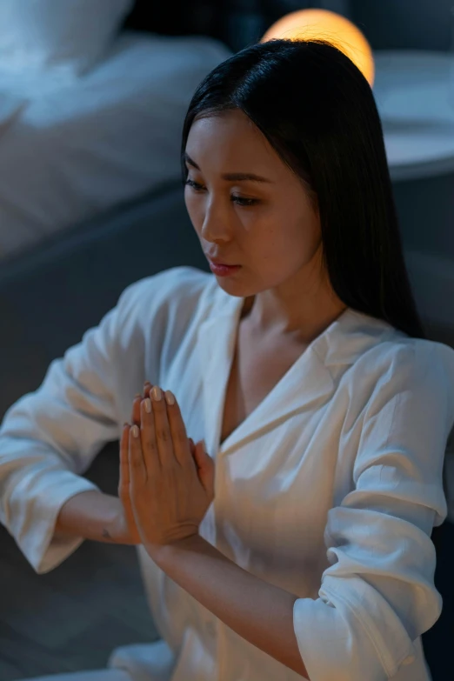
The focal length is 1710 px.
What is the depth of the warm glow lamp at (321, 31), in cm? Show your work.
Opposite edges: (264, 33), (374, 79)
Physical size: about 19.8 cm
Size in the image = sqrt((374 - 264)^2 + (79 - 33)^2) = 119 px
Depth = focal length * physical size / size in the image = 1710 * 19.8 / 119 = 284.5 cm
